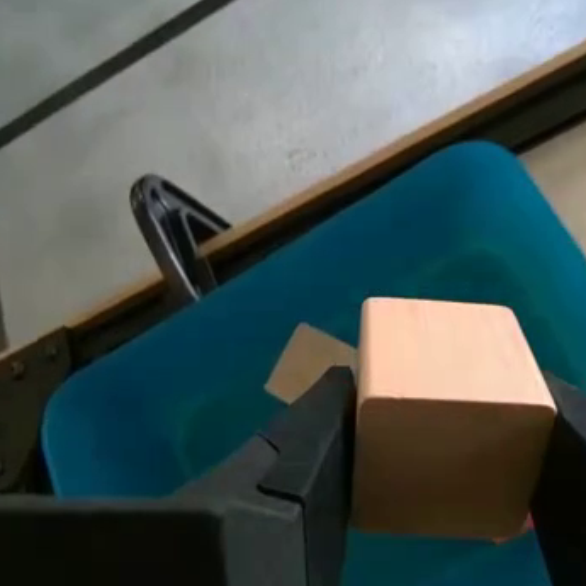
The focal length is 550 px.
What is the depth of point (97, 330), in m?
0.260
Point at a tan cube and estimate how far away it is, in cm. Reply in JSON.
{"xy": [456, 406], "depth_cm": 8.2}
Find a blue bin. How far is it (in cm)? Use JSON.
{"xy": [456, 235], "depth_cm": 22.2}
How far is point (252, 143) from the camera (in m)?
1.359
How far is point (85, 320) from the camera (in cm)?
26.0
